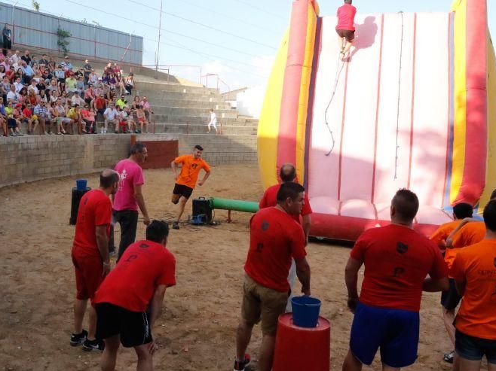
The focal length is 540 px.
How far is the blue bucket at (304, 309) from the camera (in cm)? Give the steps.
Edge pixels: (305, 295), (305, 328)
Physical span: about 22.5 cm
Span in the image = 328 - 295 = 33 px
Distance = focal length * physical span / span in the image = 540 * 22.5 / 33 = 368.2 cm
